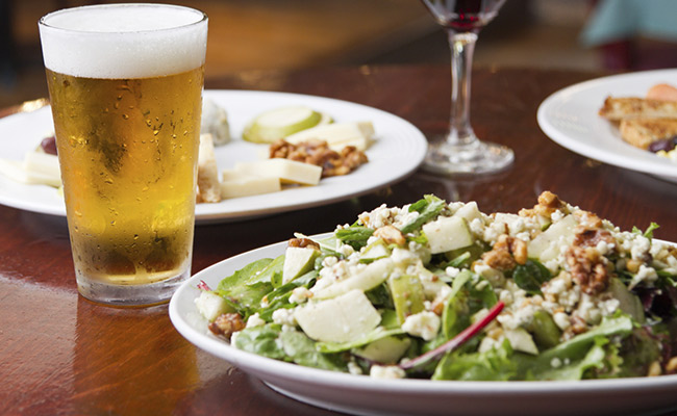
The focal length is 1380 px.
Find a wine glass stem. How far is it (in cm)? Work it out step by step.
Position in the image: (460, 87)
Edges: (460, 145), (461, 33)
Size in pixels = √((461 − 460)² + (145 − 33)²) = 112 px
Real size ≈ 8.4 cm
Distance = focal length × real size ÷ size in pixels = 1380 × 8.4 ÷ 112 = 103.5 cm
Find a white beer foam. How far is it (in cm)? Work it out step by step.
Position in the image: (123, 40)
Edges: (42, 42), (206, 40)
Size in pixels = √((206 − 42)² + (42 − 40)²) = 164 px
Real size ≈ 8.7 cm
Distance = focal length × real size ÷ size in pixels = 1380 × 8.7 ÷ 164 = 73.2 cm
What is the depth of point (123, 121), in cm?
72.6
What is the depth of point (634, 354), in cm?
63.7
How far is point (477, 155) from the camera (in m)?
1.02
